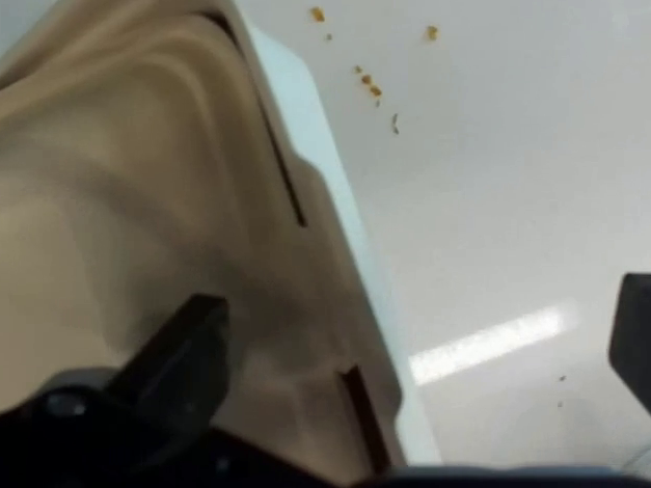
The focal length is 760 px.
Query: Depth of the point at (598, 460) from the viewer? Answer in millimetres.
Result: Looks like 310 mm.
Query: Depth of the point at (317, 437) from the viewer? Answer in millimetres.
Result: Looks like 178 mm.
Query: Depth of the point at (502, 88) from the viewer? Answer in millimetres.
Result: Looks like 299 mm.
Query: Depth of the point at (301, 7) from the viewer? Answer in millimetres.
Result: Looks like 278 mm.
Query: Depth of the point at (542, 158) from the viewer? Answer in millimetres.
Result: Looks like 303 mm.
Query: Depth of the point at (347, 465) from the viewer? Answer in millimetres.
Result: Looks like 179 mm.
